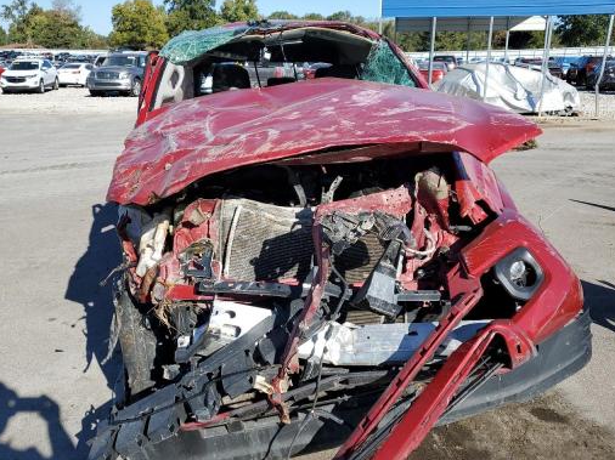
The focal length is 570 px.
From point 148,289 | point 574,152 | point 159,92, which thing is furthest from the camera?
point 574,152

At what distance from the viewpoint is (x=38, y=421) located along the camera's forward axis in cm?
298

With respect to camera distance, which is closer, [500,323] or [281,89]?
[500,323]

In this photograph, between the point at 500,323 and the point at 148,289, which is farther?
the point at 148,289

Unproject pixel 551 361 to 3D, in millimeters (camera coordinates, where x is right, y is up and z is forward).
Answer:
(1056, -570, 2489)

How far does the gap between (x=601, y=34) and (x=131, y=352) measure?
168ft

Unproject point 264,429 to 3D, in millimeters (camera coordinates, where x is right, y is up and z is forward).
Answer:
(-166, -768, 2173)

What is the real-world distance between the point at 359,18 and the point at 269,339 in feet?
267

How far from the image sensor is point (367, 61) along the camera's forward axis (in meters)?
4.89

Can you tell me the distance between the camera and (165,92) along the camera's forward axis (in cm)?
452

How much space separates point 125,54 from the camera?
23.4 meters

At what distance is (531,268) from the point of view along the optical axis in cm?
238

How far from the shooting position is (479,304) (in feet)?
8.50

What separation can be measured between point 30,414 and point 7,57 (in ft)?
150

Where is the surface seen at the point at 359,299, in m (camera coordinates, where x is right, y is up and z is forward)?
(0.19, -0.25, 2.09)

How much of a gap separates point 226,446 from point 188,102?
95.0 inches

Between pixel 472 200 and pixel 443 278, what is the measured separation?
1.56ft

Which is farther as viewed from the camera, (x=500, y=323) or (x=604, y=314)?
(x=604, y=314)

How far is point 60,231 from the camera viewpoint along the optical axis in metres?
6.19

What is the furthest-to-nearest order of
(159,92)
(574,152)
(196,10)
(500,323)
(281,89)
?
(196,10) > (574,152) > (159,92) > (281,89) > (500,323)

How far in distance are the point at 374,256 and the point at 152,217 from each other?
1.14 m

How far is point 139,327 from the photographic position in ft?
8.73

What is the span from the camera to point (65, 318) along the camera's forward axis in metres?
4.16
